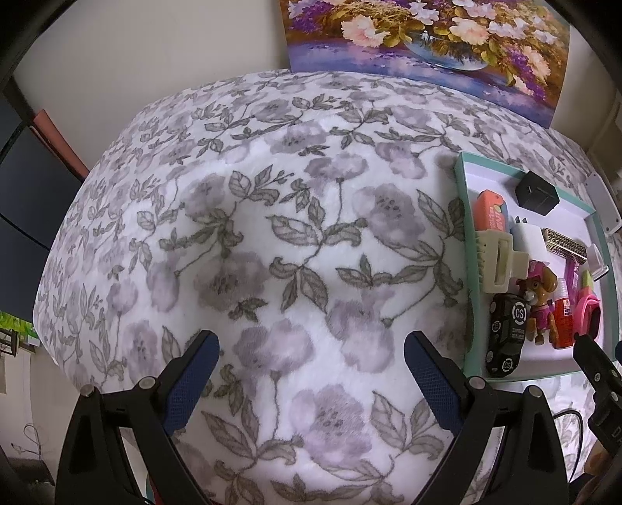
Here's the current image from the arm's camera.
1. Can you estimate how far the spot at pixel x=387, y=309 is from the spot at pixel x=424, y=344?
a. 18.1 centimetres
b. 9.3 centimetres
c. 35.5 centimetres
b
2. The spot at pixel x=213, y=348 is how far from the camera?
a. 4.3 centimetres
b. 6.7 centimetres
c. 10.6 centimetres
c
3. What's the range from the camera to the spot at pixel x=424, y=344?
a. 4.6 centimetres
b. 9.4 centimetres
b
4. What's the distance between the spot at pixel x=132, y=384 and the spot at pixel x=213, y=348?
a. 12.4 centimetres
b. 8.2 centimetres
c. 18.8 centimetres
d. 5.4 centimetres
c
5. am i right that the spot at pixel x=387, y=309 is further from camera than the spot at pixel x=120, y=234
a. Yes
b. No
b
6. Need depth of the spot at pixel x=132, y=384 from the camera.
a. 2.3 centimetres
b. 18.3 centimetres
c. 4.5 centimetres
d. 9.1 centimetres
b
